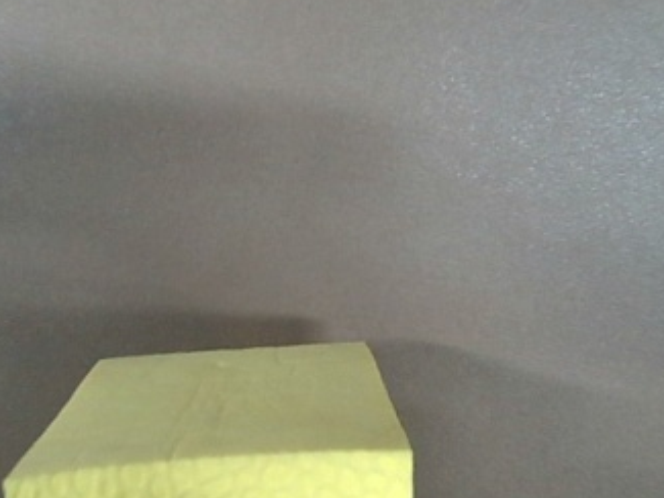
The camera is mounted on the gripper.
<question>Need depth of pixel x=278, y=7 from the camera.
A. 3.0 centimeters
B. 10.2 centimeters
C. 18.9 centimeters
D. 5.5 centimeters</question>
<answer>C</answer>
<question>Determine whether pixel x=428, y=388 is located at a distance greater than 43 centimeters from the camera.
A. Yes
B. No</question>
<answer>B</answer>
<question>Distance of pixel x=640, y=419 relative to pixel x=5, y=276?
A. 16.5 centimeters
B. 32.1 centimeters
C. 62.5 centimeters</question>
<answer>A</answer>
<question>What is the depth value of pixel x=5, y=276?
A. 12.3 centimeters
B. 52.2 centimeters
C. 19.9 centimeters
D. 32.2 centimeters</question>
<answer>C</answer>
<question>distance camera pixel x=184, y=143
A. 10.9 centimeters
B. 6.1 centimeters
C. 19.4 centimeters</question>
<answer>C</answer>
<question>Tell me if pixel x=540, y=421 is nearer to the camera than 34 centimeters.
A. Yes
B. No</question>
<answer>A</answer>
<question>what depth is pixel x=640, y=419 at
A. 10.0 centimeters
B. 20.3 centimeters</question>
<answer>B</answer>
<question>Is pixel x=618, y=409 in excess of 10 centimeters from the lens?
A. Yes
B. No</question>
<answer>A</answer>
